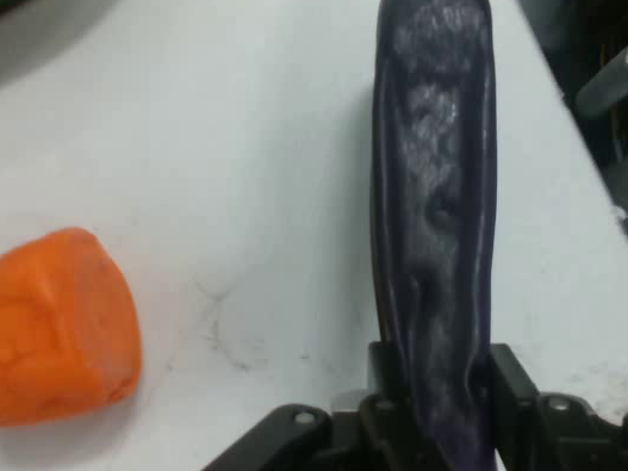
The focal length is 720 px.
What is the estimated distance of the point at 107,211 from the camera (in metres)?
0.27

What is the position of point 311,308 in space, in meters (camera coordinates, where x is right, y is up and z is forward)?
(-0.001, -0.027, 0.267)

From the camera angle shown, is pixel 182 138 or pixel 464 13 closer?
pixel 464 13

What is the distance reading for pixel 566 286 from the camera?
0.27 m

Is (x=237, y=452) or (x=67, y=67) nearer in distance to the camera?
(x=237, y=452)

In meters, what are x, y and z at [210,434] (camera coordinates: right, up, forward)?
(-0.038, -0.073, 0.263)

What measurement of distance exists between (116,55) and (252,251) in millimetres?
90

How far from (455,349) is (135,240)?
0.459ft

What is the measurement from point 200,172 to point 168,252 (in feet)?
0.11

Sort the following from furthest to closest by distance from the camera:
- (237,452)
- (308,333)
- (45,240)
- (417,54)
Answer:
(308,333), (45,240), (417,54), (237,452)

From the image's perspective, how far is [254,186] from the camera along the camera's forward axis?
0.27 meters

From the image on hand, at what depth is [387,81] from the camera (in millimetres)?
189

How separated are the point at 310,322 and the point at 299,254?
2.6 cm

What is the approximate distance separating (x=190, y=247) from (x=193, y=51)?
0.07 meters

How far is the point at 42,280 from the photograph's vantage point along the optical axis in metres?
0.21

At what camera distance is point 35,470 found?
26.2 cm

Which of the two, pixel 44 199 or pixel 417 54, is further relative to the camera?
pixel 44 199

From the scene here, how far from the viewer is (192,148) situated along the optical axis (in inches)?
10.76

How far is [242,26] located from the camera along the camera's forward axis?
0.28 metres

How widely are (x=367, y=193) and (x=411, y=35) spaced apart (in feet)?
0.29

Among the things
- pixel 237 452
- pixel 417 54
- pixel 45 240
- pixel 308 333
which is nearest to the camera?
pixel 237 452

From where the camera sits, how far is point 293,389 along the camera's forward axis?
10.42 inches

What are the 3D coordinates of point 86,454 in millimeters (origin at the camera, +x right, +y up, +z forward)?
(-82, -80, 263)
